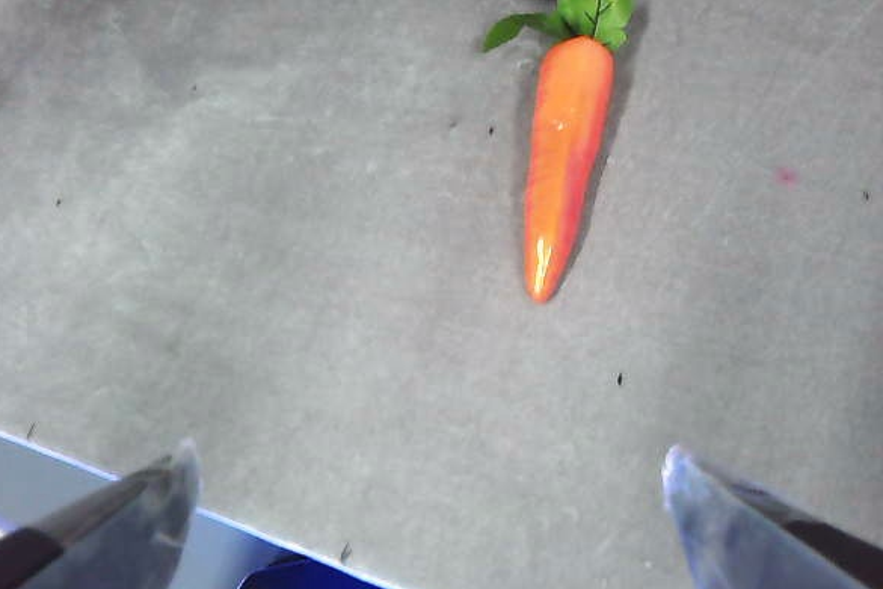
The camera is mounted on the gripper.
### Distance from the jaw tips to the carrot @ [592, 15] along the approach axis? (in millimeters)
291 mm

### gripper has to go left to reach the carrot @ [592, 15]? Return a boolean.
false

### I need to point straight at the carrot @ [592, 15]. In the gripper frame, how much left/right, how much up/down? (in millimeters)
right by 84 mm and up by 99 mm

